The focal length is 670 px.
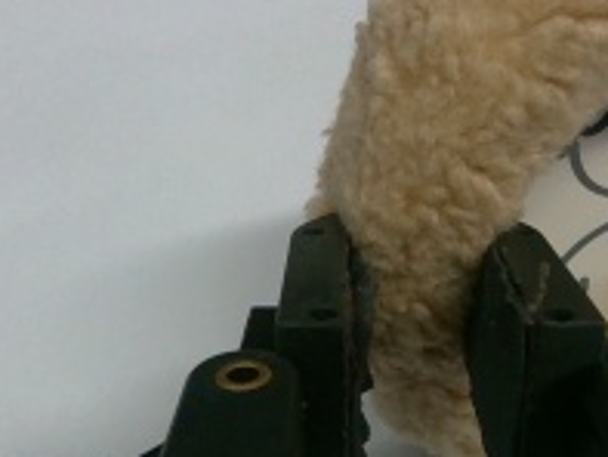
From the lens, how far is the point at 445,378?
109mm

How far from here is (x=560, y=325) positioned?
2.92 inches

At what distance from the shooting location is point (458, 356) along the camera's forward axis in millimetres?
106

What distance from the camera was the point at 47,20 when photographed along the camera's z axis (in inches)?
10.94

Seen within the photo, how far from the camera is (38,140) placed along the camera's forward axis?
23.1cm

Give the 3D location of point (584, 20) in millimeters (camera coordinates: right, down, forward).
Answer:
(35, -26, 83)

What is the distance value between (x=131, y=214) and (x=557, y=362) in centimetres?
15.6

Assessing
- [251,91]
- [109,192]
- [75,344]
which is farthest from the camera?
[251,91]

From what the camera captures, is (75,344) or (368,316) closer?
(368,316)

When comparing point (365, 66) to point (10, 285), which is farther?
point (10, 285)

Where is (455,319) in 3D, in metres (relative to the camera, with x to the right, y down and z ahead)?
(0.023, 0.014, 0.101)

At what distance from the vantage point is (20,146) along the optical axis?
9.02 inches

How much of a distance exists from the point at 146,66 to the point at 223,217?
0.083 meters

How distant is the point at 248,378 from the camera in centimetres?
7.5

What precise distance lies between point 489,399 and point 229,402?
0.125 feet

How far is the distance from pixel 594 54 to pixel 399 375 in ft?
0.188

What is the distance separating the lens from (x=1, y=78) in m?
0.254

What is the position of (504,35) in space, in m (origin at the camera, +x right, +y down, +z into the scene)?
(0.026, -0.025, 0.086)

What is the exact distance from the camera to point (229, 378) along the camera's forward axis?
74mm

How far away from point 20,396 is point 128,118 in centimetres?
10.5

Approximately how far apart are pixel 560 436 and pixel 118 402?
0.118 metres

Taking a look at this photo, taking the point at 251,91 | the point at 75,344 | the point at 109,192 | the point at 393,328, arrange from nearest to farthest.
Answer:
the point at 393,328
the point at 75,344
the point at 109,192
the point at 251,91
